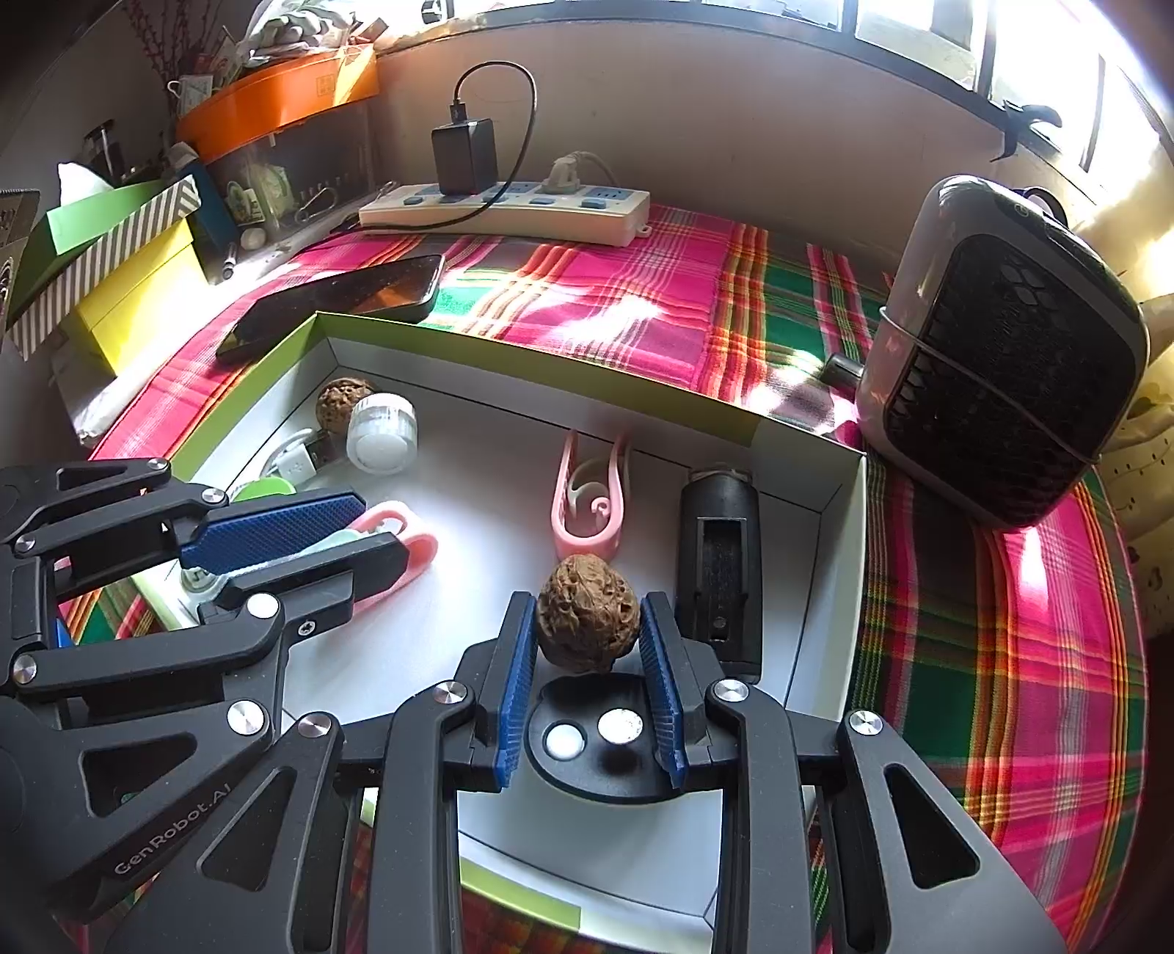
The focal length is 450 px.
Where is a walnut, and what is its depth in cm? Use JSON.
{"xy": [588, 610], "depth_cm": 10.2}
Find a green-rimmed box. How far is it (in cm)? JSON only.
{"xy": [621, 875], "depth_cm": 8.7}
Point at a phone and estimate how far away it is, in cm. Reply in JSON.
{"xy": [401, 289], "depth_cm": 23.5}
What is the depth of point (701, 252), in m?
0.290
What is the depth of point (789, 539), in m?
0.145
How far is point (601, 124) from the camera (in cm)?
33.9
